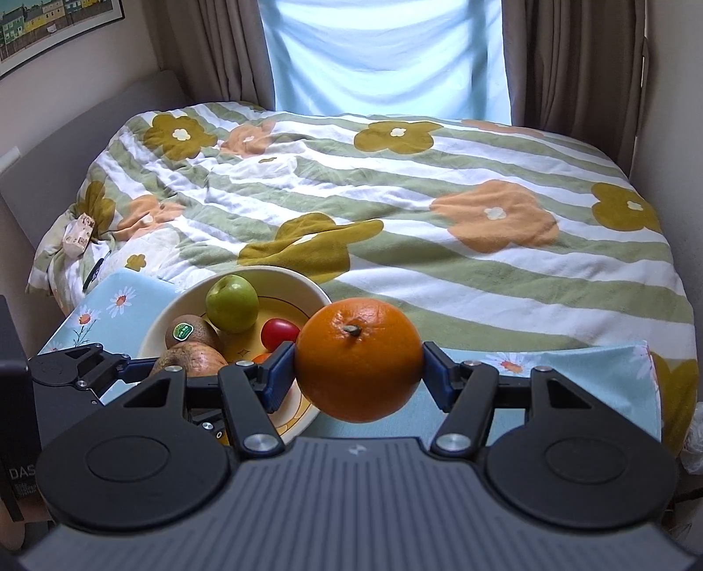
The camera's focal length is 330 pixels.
To slide the small green fruit near (230, 300) away from the centre of the photo, which side of it should I push, left or right?
right
Would it be wrong to deny that the red cherry tomato near (277, 330) is to the right of the small packet near (77, 236), from the camera's perspective?
yes
If a card slides sideways across the lens and the small green fruit near (230, 300) is still visible after the small packet near (77, 236) is hidden, which side did the card come from, left or right?
left
If you crop this photo from the bottom edge upward, is the orange near (357, 352) the last of the two to be cut away, compared with the small packet near (77, 236)?
no
If the only one of the small packet near (77, 236) and the red cherry tomato near (277, 330) left unmoved is the one nearest the lens, is the red cherry tomato near (277, 330) left unmoved?
yes
